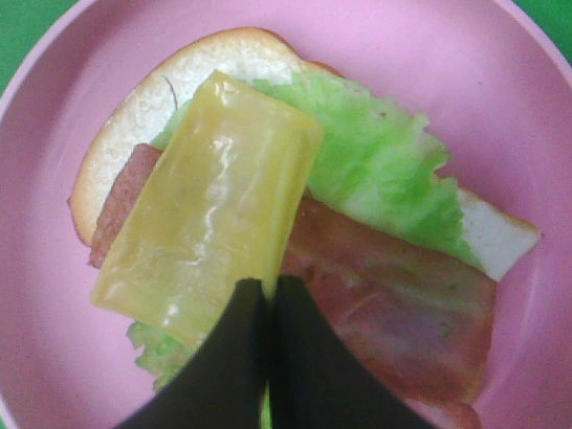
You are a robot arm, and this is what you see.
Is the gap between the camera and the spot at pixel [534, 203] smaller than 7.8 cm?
No
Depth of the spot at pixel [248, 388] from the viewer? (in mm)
About 77 mm
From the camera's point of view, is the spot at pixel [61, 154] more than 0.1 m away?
Yes
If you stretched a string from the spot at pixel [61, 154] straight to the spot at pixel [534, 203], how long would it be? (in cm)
About 16.5 cm
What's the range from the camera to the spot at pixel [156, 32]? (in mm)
About 178 mm
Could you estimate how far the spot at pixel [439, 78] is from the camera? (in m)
About 0.187 m
